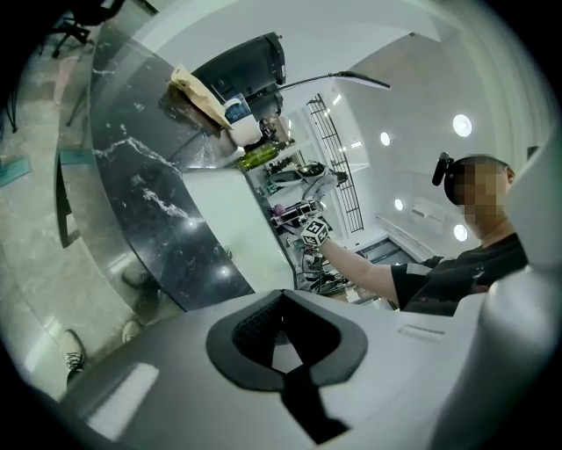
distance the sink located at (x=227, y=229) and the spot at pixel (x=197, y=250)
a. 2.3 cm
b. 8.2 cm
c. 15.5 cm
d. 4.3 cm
b.
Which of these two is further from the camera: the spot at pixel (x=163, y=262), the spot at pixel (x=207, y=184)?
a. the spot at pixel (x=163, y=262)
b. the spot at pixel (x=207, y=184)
b.
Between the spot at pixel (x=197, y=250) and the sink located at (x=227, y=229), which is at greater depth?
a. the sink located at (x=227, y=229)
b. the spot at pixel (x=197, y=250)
a.
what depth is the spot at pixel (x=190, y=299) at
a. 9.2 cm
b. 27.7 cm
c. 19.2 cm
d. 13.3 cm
a.
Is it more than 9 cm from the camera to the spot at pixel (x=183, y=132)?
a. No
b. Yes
b.
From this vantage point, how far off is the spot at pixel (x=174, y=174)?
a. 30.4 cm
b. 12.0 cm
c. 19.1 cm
b.
